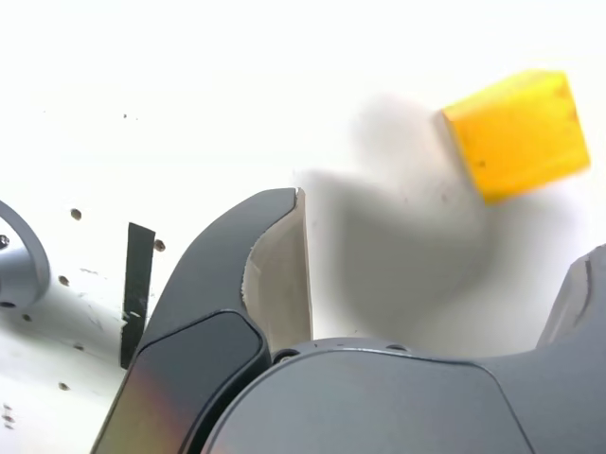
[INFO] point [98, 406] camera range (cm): 35.5
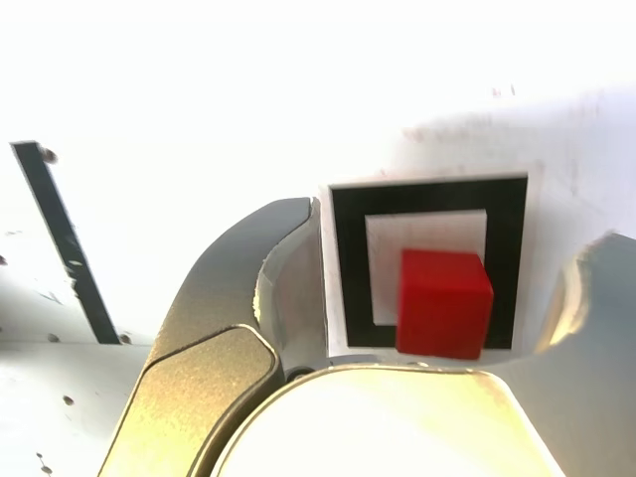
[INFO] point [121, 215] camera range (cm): 23.9
